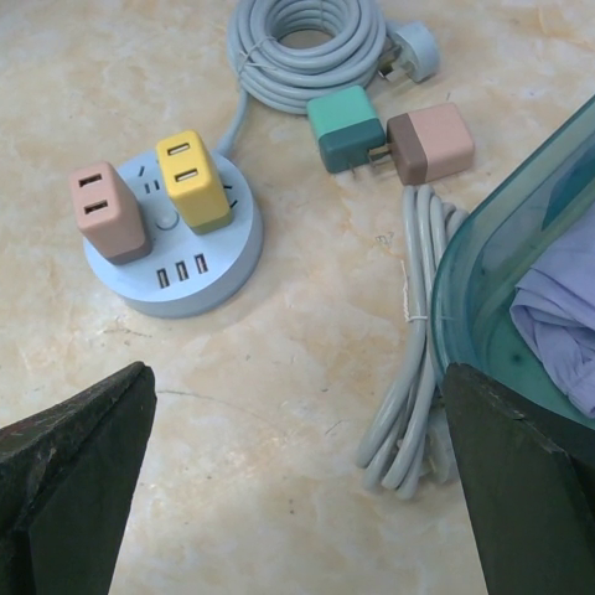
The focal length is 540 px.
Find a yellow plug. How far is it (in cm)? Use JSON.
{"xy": [190, 176], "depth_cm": 28.3}
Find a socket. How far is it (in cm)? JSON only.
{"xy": [175, 284], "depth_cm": 31.2}
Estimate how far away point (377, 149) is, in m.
0.345
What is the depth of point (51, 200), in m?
0.377
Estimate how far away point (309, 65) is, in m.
0.350
